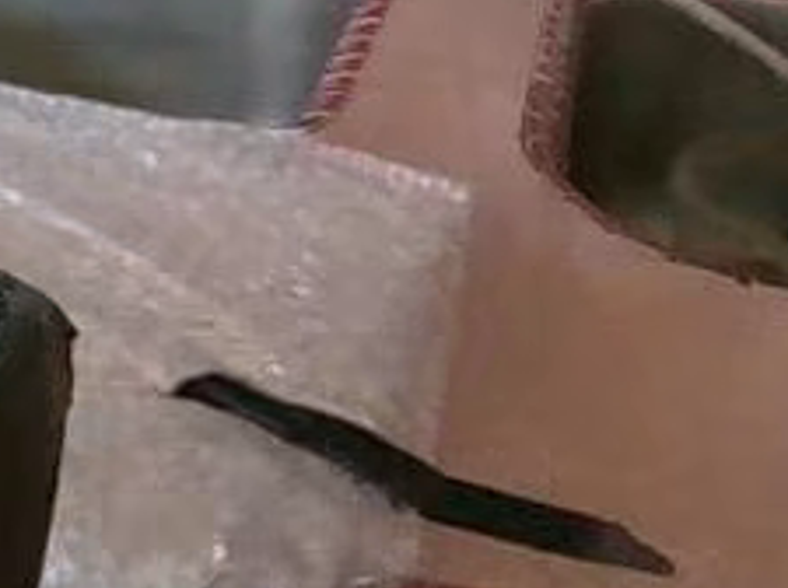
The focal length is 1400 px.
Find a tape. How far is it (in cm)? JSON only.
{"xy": [418, 484], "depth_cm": 29.6}
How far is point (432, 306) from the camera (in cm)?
34.2
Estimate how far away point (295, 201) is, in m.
0.370
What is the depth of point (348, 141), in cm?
46.5
